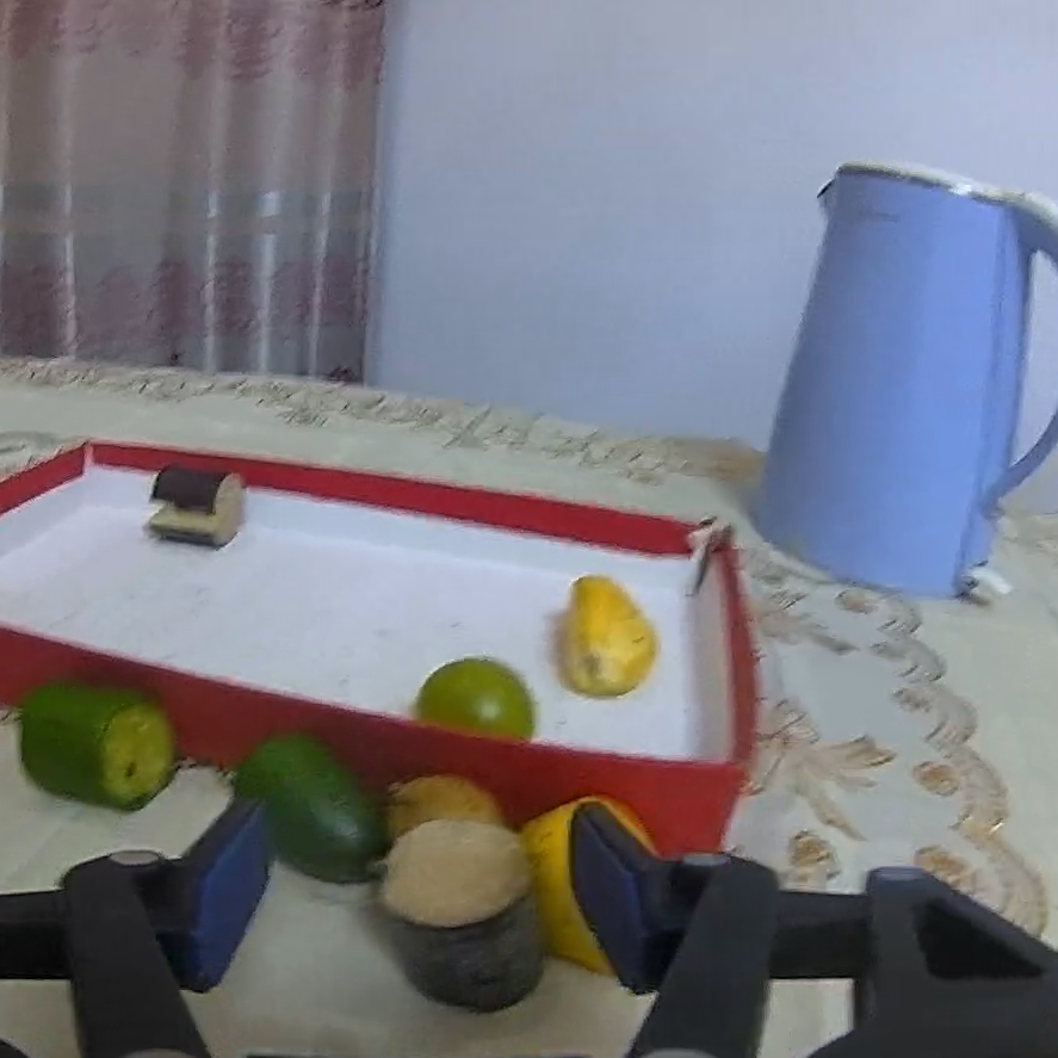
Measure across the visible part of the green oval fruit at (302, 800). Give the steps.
Real size ≈ 4.3 cm
Edge pixels: (258, 747), (368, 877)
Apparent size = √((368 − 258)² + (877 − 747)²) = 170 px
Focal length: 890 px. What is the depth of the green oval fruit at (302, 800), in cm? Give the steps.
Distance from the camera = focal length × real size ÷ apparent size = 890 × 4.3 ÷ 170 = 22.5 cm
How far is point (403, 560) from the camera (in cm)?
40.3
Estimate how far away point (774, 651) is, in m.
0.359
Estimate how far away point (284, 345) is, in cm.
141.3
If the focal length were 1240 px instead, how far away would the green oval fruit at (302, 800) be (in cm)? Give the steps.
Distance from the camera = focal length × real size ÷ apparent size = 1240 × 4.3 ÷ 170 = 31.4 cm
